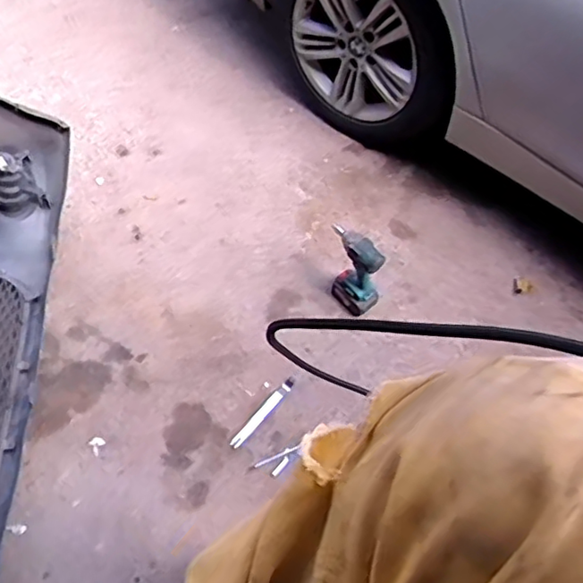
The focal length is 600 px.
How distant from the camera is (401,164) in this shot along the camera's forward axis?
2171mm

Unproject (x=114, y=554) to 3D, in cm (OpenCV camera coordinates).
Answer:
(-42.1, 62.8, 143.7)

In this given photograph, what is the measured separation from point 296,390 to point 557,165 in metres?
0.932

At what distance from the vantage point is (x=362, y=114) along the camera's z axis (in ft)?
7.045

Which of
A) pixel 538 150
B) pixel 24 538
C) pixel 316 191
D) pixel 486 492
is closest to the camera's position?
pixel 486 492

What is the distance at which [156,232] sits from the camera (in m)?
1.966

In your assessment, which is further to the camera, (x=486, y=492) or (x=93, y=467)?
(x=93, y=467)

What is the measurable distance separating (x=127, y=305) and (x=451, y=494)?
1.705 meters

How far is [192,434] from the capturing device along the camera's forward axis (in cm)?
161.2

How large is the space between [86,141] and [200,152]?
41.4cm

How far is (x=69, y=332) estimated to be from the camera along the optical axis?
175.7 centimetres

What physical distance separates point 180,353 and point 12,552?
62.7cm

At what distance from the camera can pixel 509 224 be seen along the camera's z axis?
6.489 feet

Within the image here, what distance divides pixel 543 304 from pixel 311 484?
167.1 centimetres

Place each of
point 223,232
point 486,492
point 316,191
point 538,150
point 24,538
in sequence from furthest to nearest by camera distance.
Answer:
point 316,191 > point 223,232 > point 538,150 > point 24,538 > point 486,492

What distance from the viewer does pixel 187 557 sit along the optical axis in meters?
1.449

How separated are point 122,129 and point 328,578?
2160 mm

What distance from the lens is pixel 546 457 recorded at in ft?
0.608

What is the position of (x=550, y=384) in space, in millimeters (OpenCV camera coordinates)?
(86, 31, 200)

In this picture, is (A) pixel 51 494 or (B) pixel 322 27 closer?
(A) pixel 51 494

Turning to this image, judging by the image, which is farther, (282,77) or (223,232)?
(282,77)

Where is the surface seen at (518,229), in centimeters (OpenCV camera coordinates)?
(73.5, -20.2, 195.6)

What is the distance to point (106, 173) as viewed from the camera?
6.862 ft
